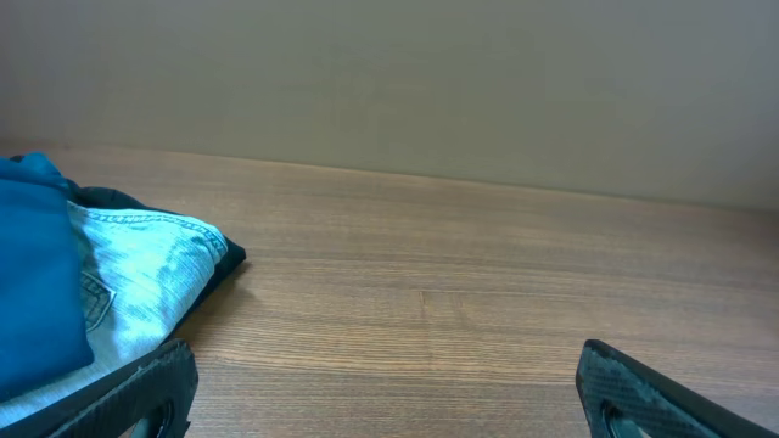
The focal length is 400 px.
Compared with the fingertips, the cloth seen at <44, 347> sits off to the side by 18cm to the left.
To grasp the black garment seen at <90, 196>, the jaws have to slide left.
Looking down the gripper's axis, the fingertips are behind the cloth seen at <44, 347> by 8cm.
